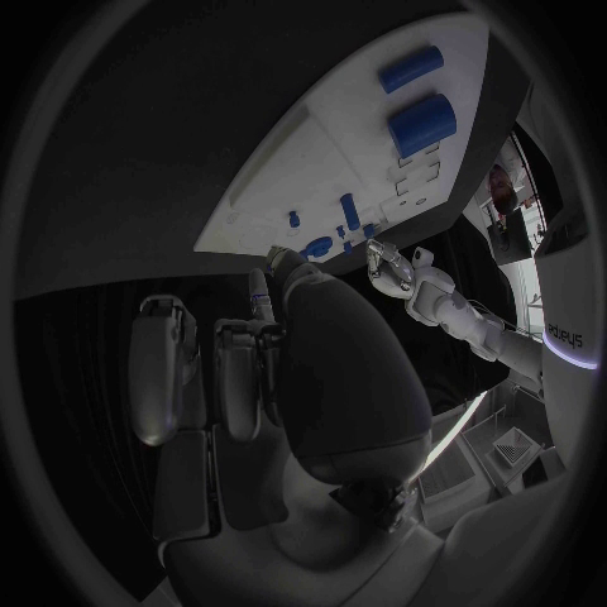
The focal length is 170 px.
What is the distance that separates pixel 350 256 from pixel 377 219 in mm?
255

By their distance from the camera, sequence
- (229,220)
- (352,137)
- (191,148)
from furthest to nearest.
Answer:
(229,220), (352,137), (191,148)

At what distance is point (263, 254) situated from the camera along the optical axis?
1.086ft

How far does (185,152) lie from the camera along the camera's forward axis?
101mm

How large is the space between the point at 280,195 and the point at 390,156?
0.14 meters

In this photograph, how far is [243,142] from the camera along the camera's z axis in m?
0.12

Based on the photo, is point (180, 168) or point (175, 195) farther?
point (175, 195)

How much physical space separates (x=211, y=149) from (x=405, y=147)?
172 millimetres

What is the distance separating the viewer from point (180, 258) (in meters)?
0.24

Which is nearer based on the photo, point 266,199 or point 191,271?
point 266,199

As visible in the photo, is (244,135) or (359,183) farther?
(359,183)

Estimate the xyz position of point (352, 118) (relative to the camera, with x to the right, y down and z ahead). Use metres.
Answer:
(0.046, -0.129, 0.110)

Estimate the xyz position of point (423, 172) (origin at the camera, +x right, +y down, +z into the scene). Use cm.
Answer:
(16.3, -13.8, 16.3)

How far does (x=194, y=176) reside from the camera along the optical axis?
4.96 inches

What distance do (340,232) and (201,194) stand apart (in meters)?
0.25

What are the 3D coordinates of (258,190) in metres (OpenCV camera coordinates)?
(-0.040, -0.088, 0.149)

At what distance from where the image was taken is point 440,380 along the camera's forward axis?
84.6 cm

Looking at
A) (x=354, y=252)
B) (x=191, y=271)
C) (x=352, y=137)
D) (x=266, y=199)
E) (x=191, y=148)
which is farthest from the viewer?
(x=354, y=252)

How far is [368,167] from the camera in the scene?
0.17 metres

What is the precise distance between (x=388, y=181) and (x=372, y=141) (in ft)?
0.30

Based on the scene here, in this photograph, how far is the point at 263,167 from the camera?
12.6cm

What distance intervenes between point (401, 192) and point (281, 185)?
175 mm

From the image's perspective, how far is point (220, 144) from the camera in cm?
11.0
